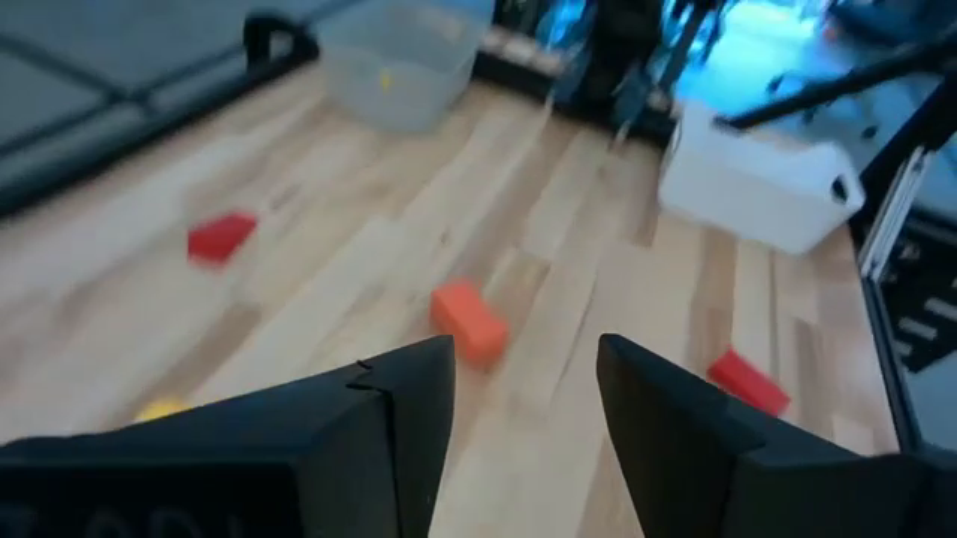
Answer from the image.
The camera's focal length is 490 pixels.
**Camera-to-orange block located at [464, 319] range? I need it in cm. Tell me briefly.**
Roughly 36.4 centimeters from the viewpoint.

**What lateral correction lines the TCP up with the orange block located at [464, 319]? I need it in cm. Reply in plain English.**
Roughly 2.5 centimeters to the left for the orange block located at [464, 319].

